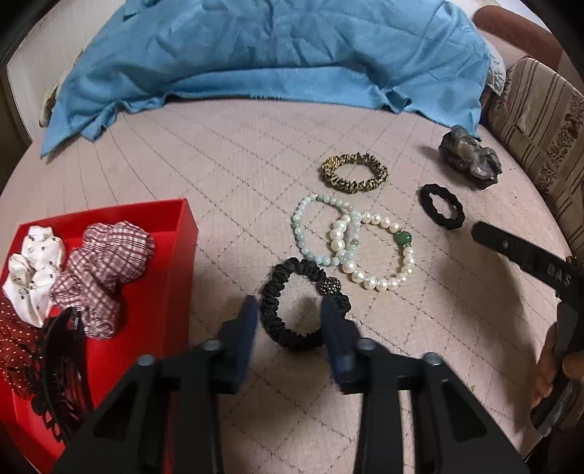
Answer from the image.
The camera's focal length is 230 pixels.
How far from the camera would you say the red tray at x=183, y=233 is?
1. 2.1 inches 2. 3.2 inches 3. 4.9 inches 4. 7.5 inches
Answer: 3.
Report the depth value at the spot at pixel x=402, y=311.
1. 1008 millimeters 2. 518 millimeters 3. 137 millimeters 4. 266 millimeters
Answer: 3.
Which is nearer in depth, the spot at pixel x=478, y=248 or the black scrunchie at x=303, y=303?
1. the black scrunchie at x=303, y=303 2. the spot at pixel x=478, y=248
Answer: 1.
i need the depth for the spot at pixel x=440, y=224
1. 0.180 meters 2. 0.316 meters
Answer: 1.
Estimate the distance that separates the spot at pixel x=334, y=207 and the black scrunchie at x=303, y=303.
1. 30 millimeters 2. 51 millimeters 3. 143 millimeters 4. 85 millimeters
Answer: 4.
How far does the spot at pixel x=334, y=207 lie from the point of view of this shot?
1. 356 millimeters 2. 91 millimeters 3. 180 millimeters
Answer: 3.
